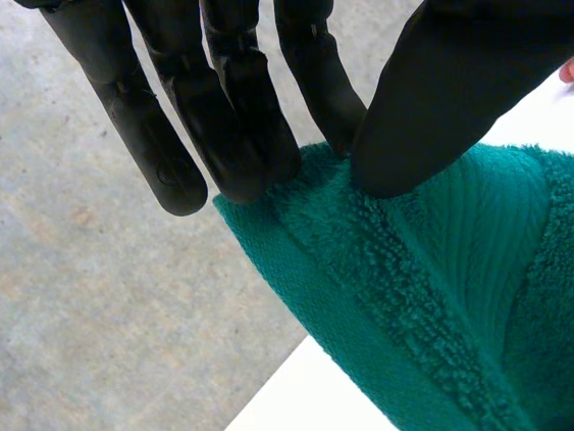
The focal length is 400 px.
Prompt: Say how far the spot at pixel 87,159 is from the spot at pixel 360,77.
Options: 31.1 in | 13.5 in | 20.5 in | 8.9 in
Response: 20.5 in

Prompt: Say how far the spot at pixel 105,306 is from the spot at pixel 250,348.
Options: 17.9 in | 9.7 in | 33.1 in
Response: 9.7 in

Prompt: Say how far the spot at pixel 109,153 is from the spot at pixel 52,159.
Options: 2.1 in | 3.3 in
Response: 3.3 in

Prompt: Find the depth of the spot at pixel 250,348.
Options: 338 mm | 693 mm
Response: 693 mm

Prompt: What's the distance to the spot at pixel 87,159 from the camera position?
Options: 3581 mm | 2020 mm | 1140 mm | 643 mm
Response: 643 mm

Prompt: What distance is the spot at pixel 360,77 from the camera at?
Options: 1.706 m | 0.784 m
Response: 0.784 m

